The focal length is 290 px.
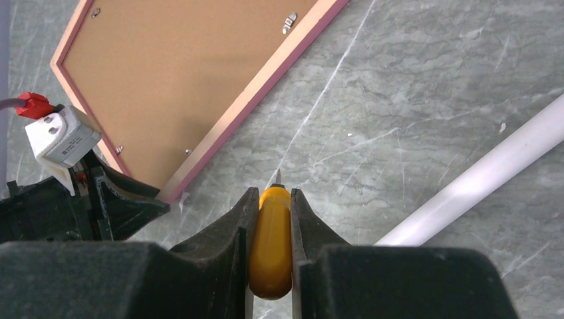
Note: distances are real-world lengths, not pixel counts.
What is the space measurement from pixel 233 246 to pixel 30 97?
0.267 metres

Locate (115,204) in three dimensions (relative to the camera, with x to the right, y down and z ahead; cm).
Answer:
(-18.5, 5.0, 30.9)

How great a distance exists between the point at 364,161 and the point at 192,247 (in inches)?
9.48

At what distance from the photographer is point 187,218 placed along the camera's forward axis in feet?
1.306

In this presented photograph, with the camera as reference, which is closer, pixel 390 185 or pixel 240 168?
pixel 390 185

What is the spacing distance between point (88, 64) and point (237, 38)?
0.959ft

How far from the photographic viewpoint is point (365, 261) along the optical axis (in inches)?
1.28

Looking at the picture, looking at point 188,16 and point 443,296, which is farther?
point 188,16

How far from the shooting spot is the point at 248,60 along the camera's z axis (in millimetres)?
332

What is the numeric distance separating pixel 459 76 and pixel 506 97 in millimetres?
40

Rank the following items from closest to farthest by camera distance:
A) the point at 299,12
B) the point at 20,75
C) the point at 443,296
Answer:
the point at 443,296 < the point at 299,12 < the point at 20,75

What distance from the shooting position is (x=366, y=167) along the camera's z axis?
29.0 centimetres

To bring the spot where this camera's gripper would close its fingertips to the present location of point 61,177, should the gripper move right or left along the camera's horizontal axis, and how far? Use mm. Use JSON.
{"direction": "left", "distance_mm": 194}

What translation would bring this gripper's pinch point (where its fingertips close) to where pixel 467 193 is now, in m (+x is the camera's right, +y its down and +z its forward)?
(0.152, 0.010, 0.083)

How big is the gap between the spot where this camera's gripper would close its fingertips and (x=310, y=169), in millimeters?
170

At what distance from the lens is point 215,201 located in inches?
14.77

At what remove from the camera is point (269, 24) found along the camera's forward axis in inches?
12.54

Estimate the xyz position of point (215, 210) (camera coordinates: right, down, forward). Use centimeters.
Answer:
(-9.3, 6.8, 37.6)

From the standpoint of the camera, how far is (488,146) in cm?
24.5

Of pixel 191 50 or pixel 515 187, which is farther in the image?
pixel 191 50

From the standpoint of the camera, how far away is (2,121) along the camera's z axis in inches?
23.97

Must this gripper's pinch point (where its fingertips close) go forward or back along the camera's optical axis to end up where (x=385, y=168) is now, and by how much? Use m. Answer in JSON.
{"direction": "forward", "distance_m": 0.134}

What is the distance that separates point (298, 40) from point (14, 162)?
670 millimetres

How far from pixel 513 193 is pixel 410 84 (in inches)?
5.02

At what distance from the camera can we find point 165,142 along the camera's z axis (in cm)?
39.9

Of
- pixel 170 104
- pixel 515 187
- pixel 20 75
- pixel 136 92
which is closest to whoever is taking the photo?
pixel 515 187

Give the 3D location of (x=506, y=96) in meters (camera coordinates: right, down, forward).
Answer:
(0.182, -0.051, 0.237)
